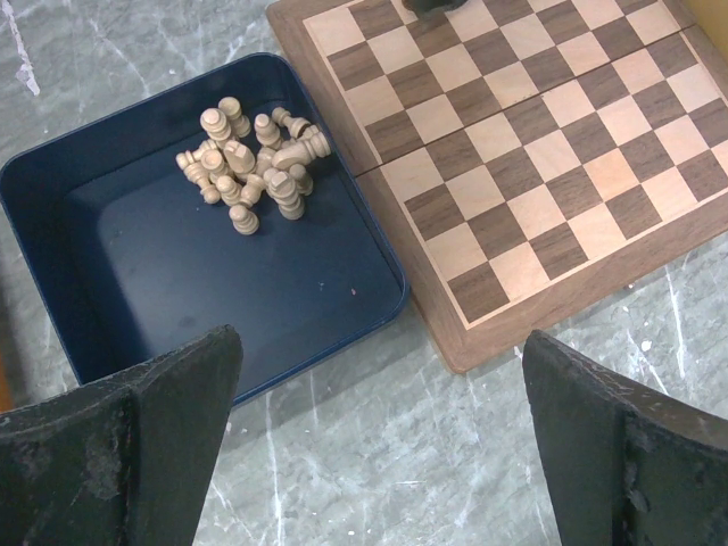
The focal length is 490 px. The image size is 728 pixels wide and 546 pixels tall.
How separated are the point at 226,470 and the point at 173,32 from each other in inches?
12.39

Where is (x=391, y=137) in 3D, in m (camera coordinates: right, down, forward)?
(0.019, -0.091, 0.331)

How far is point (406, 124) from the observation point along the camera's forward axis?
1.092 feet

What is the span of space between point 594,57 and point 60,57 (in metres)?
0.388

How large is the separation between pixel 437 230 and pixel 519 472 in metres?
0.167

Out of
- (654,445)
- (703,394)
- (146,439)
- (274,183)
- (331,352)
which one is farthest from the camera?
(703,394)

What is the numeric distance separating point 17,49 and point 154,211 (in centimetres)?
16.2

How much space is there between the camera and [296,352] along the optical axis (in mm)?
326

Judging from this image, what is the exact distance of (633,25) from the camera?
13.70 inches

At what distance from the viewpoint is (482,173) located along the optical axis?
32.6cm

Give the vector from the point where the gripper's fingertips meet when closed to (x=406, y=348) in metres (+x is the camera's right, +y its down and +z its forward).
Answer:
(0.024, 0.032, 0.179)

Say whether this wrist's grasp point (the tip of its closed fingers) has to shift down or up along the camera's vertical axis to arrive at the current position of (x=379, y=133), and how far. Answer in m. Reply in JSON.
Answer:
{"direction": "up", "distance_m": 0.112}

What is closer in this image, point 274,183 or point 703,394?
point 274,183

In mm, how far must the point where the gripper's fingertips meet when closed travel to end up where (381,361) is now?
183

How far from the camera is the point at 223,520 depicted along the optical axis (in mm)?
309

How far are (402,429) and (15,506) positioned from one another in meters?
0.272

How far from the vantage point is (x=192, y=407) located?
0.118m

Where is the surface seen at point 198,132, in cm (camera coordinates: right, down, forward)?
(-11.6, -9.9, 35.6)

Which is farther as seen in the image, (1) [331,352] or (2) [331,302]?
(2) [331,302]

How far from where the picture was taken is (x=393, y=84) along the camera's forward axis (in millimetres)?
339

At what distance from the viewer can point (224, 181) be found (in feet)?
1.069

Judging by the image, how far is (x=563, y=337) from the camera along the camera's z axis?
1.080 ft

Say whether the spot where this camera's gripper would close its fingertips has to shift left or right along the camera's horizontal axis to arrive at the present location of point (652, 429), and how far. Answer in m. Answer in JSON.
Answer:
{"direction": "right", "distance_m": 0.038}

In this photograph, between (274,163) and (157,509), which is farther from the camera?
(274,163)

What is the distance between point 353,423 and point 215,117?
0.211m

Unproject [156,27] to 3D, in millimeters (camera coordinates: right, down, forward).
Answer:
(-154, -183, 376)

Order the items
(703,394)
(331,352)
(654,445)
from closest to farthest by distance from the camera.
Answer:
(654,445) < (331,352) < (703,394)
